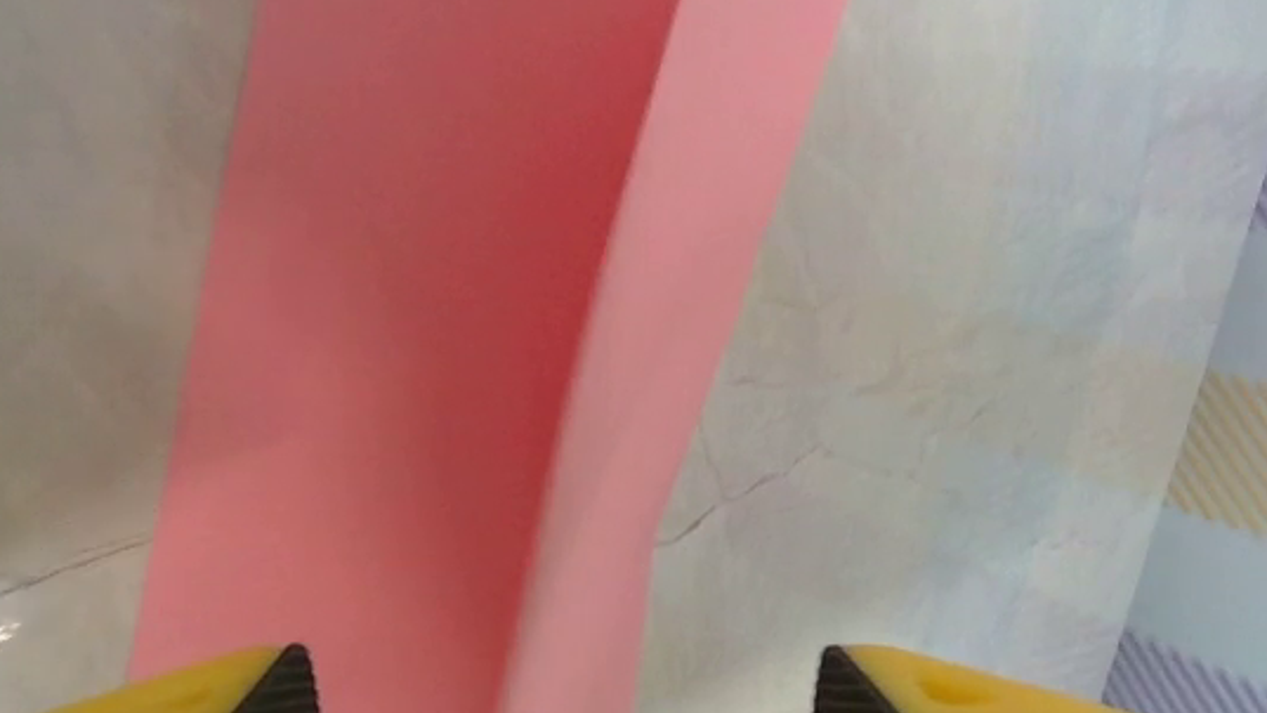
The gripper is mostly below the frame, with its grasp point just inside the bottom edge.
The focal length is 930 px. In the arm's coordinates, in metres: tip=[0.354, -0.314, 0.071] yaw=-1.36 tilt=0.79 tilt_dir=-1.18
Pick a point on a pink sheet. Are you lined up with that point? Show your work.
Pink sheet: pixel (430, 246)
Where the gripper would land if lowered straight down: (306, 520)
Offset right in the picture ≈ 0.022 m
Offset up in the picture ≈ 0.034 m
Picture right, in the arm's axes = (cos(yaw), sin(yaw)) = (cos(-1.36), sin(-1.36)) = (0.209, -0.978)
Picture up, in the arm's axes = (-sin(yaw), cos(yaw)) = (0.978, 0.209)
Move = offset right × picture right + offset up × picture up = 0.022 × (0.209, -0.978) + 0.034 × (0.978, 0.209) = (0.038, -0.014) m
Target = tip + move = (0.354, -0.314) + (0.038, -0.014) = (0.392, -0.328) m
Length of the move = √(0.038² + (-0.014)²) = 0.040 m
Lined up (within 0.02 m)? 0.040 ≥ 0.02, so no
